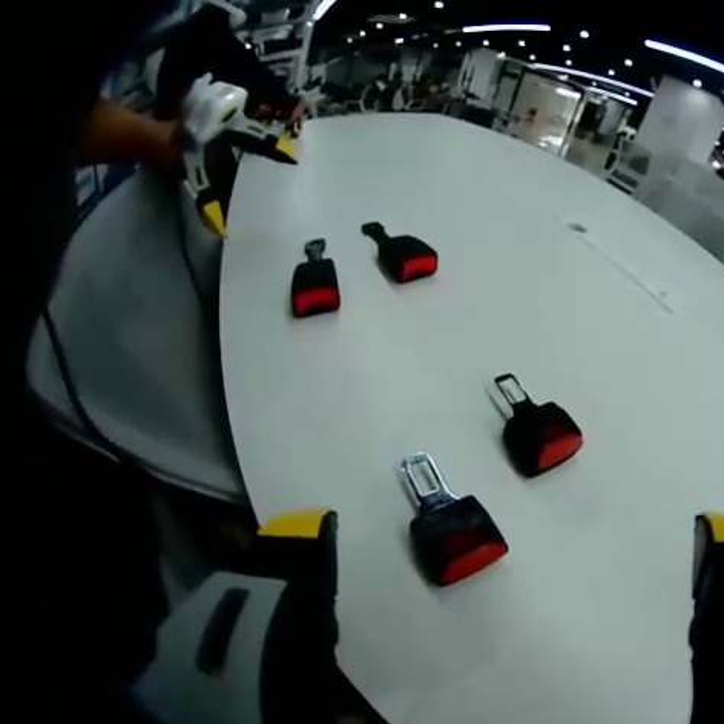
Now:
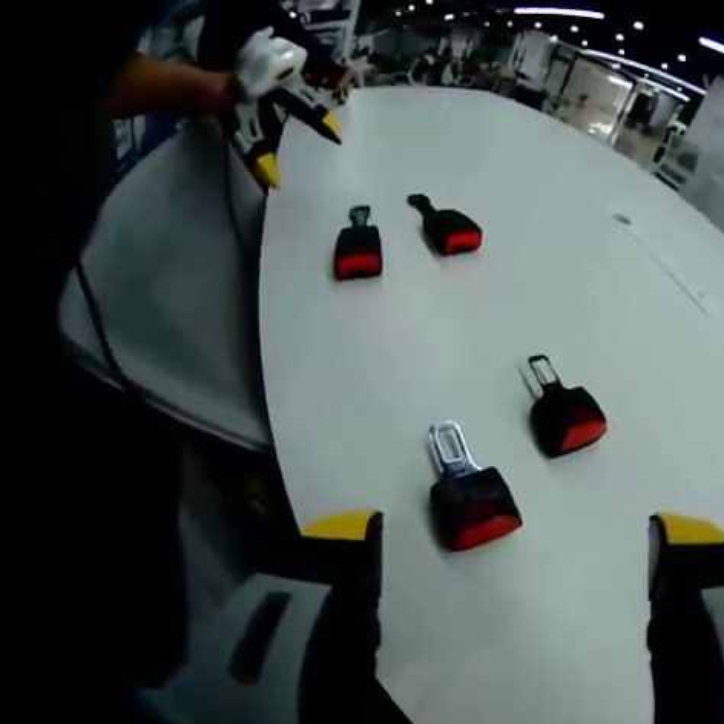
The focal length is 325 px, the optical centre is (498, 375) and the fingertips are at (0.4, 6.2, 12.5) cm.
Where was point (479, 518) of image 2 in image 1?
[463, 549]
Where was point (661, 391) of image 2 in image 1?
[634, 397]
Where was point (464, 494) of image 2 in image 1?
[444, 526]
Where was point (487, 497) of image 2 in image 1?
[468, 526]
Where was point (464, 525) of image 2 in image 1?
[448, 558]
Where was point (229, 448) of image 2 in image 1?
[204, 500]
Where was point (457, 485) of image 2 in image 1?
[437, 517]
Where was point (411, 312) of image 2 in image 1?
[372, 343]
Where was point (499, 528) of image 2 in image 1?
[484, 557]
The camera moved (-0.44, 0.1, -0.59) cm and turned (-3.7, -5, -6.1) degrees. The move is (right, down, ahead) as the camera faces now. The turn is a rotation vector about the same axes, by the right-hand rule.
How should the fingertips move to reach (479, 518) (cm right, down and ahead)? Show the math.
Same point in image 1: (463, 549)
Lens distortion: too large to triangulate
Estimated depth ≈ 18.1 cm
Right of the camera ≈ -1.1 cm
Down from the camera ≈ 8.5 cm
Offset = (right, down, depth) − fingertips = (-1.1, 8.5, 18.1) − (0.4, 6.2, 12.5) = (-1.5, 2.3, 5.6) cm
Between the fingers? no
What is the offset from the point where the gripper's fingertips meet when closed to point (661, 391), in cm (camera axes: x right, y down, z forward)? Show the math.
Same point in image 1: (634, 397)
Lens distortion: too large to triangulate
Estimated depth ≈ 31.2 cm
Right of the camera ≈ 17.2 cm
Down from the camera ≈ 1.7 cm
Offset = (right, down, depth) − fingertips = (17.2, 1.7, 31.2) − (0.4, 6.2, 12.5) = (16.8, -4.5, 18.7) cm
Between the fingers? no
